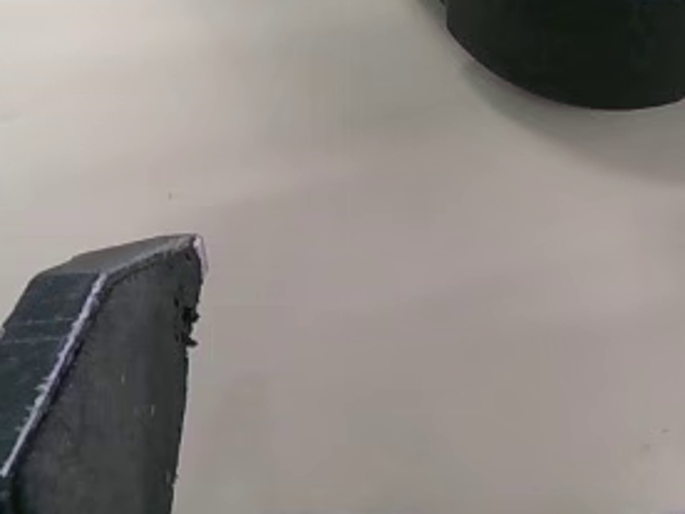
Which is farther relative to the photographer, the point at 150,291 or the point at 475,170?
the point at 475,170

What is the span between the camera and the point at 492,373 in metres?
0.12

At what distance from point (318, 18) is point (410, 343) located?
66mm

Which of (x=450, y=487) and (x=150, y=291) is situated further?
(x=450, y=487)

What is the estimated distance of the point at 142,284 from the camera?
8.7cm

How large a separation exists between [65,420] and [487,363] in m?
0.07

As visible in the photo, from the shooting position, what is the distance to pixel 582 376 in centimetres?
12.3

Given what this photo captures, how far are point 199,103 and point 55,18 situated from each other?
0.03 m

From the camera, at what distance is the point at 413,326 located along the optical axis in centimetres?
12.8

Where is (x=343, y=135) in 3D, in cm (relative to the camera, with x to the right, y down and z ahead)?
(0.1, -1.9, 15.0)

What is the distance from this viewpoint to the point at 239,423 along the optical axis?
4.70 inches

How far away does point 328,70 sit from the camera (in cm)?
15.9

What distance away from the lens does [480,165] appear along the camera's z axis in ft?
0.48

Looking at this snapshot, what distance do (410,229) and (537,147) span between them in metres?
0.03

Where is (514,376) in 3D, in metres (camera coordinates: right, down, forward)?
(0.022, 0.015, 0.124)

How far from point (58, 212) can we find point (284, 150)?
0.03 metres

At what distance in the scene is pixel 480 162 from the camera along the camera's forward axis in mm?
147

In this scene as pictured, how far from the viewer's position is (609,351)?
0.412 ft

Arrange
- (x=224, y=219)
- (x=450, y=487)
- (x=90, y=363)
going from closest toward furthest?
(x=90, y=363)
(x=450, y=487)
(x=224, y=219)

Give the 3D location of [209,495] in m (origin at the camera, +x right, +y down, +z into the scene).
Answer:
(-0.015, 0.027, 0.114)

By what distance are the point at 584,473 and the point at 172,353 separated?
52 millimetres

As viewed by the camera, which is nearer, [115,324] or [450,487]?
[115,324]

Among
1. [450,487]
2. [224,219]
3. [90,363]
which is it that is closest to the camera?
[90,363]
